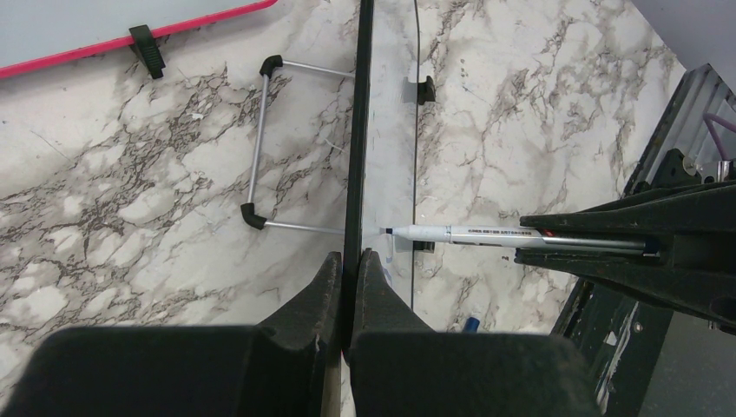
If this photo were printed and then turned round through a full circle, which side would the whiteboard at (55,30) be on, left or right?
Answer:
left
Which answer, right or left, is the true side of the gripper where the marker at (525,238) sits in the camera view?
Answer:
right
